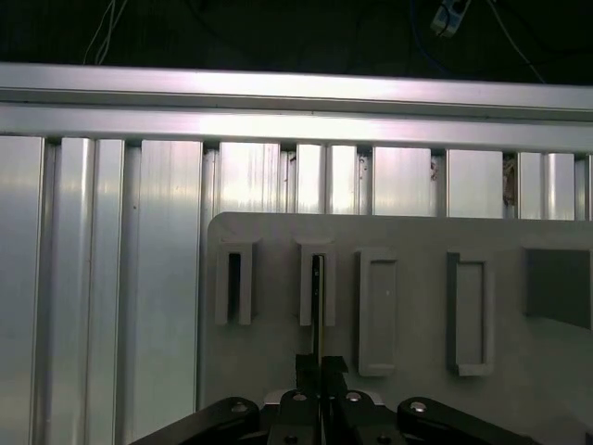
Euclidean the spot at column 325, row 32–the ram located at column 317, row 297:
106.1 centimetres.
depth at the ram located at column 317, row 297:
16.4 centimetres.
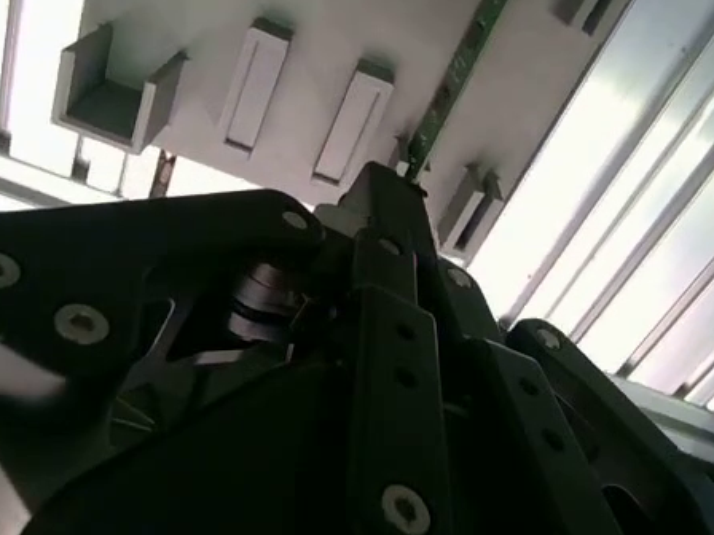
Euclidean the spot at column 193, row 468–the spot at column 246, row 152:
22.9 centimetres.
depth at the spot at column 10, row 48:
27.9 centimetres.
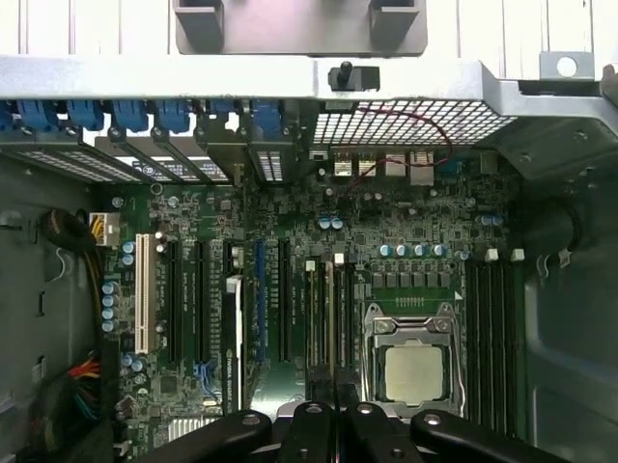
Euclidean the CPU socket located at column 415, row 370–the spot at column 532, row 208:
15.0 centimetres.
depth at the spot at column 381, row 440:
9.0 centimetres.
